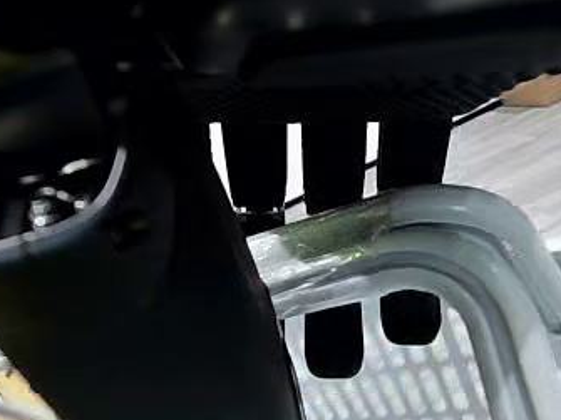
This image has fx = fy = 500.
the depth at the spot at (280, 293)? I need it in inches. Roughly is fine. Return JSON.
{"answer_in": 3}
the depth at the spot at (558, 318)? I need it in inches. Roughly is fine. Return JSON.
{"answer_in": 3}
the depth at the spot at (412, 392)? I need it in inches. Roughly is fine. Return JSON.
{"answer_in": 13}
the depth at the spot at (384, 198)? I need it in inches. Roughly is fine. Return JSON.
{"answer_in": 3}
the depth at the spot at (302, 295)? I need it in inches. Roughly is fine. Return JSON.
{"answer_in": 3}
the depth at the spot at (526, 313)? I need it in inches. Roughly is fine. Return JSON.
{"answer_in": 3}
